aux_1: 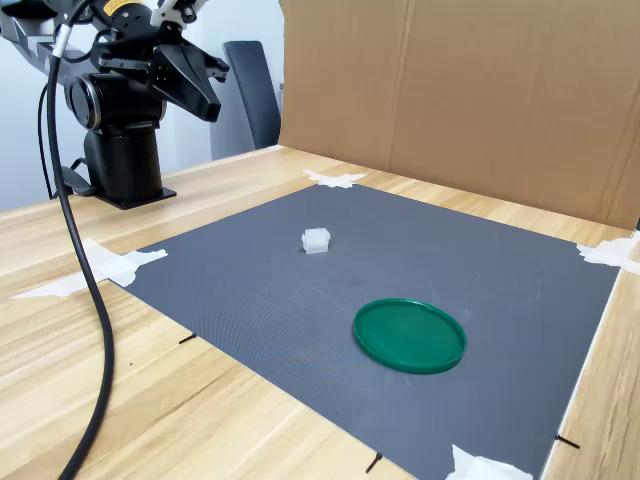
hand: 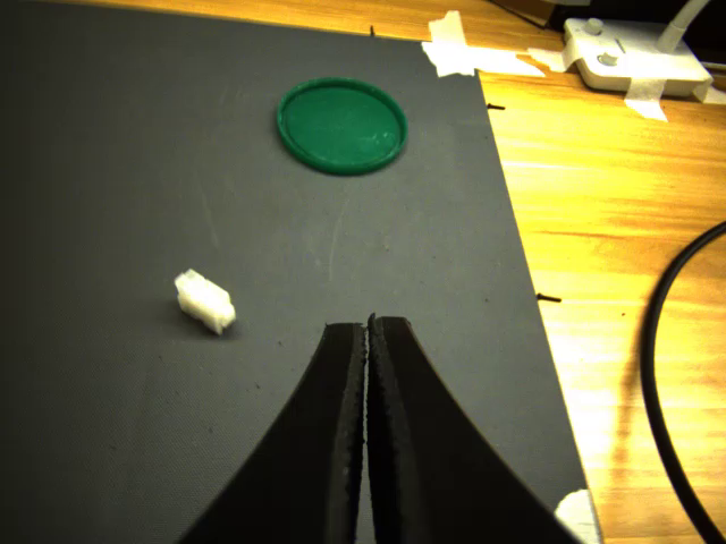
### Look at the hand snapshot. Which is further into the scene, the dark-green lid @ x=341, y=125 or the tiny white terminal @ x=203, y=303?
The dark-green lid

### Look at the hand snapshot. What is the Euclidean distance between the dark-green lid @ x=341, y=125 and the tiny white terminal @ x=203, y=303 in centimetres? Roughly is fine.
Approx. 17 centimeters

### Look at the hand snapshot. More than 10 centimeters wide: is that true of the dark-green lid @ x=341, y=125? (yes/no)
No

